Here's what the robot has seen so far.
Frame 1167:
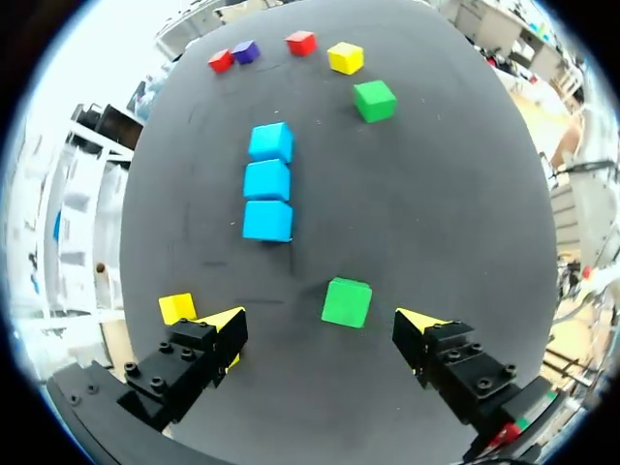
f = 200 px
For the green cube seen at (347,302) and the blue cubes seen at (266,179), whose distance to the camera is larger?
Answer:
The blue cubes
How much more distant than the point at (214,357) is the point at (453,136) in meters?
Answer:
About 0.097 m
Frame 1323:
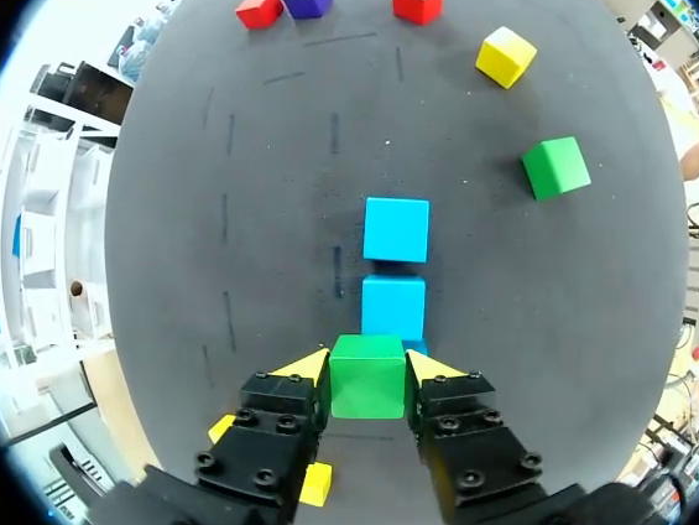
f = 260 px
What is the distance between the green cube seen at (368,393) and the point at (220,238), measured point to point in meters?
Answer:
About 0.144 m
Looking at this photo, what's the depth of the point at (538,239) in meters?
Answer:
About 0.131 m
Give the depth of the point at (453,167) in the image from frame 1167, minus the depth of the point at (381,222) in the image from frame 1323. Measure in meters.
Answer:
0.036 m
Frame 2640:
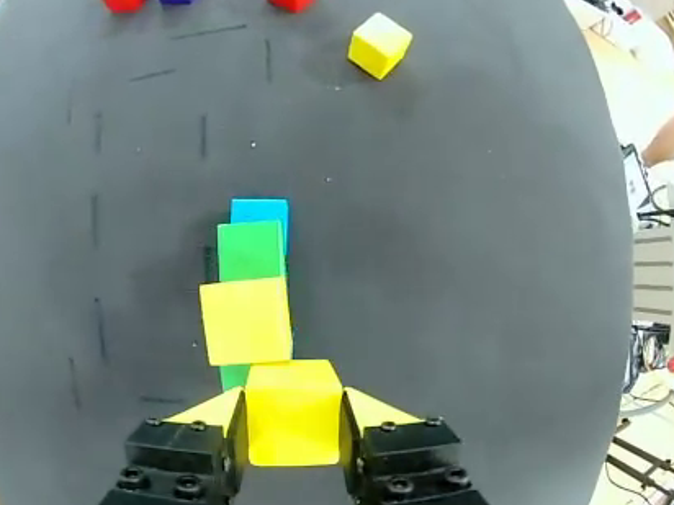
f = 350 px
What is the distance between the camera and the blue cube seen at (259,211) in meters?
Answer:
About 0.179 m
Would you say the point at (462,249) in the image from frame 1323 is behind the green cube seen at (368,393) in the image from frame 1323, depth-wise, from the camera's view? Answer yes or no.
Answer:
Yes
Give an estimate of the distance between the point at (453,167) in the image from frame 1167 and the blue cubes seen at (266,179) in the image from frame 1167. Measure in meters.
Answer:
About 0.173 m
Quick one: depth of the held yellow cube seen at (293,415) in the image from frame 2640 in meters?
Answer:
About 0.096 m
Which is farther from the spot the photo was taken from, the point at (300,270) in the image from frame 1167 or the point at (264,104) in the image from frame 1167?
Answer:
The point at (264,104) in the image from frame 1167
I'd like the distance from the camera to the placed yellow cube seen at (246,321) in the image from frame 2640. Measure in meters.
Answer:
About 0.118 m
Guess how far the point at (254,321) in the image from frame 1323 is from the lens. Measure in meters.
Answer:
About 0.169 m
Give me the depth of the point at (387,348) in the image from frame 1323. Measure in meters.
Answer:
About 0.104 m
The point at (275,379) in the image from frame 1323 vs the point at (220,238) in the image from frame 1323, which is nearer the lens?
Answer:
The point at (275,379) in the image from frame 1323
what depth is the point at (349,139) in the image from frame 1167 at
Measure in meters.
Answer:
About 0.178 m
